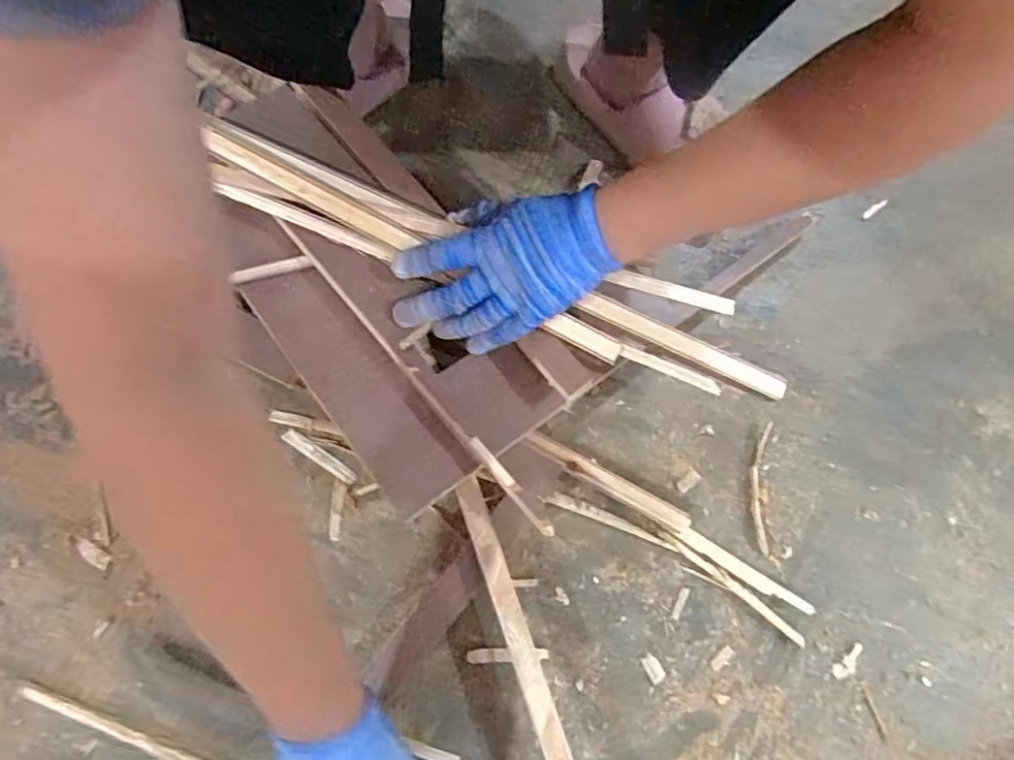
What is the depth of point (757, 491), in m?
0.492
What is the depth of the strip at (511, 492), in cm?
41.1
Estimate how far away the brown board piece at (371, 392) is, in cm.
44.5
